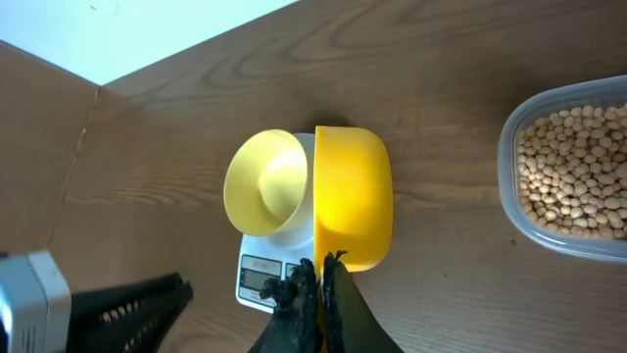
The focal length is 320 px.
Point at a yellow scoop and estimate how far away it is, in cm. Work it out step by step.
Position in the image: (351, 160)
Edge pixels: (353, 127), (353, 271)
Span in pixels = 271 − 127 = 144 px
Real span ≈ 5.4 cm
Depth = focal length × real span / span in pixels = 320 × 5.4 / 144 = 12.0 cm
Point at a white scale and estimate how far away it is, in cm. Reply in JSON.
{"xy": [272, 253], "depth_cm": 38.8}
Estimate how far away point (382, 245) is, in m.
0.112
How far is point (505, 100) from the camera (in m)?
0.311
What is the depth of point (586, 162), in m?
0.221
